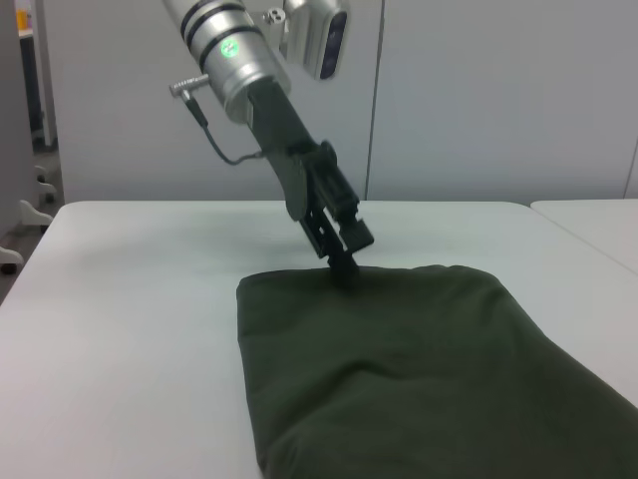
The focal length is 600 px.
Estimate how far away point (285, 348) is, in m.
0.429
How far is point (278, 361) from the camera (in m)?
0.413
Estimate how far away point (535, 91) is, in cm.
83.4
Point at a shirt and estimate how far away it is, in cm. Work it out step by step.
Location: (419, 370)
Endpoints: (243, 372), (590, 372)
Apparent size = 590 - 243 = 347 px
Actual size ~ 23.8 cm
Depth = focal length * actual size / apparent size = 600 * 23.8 / 347 = 41.2 cm
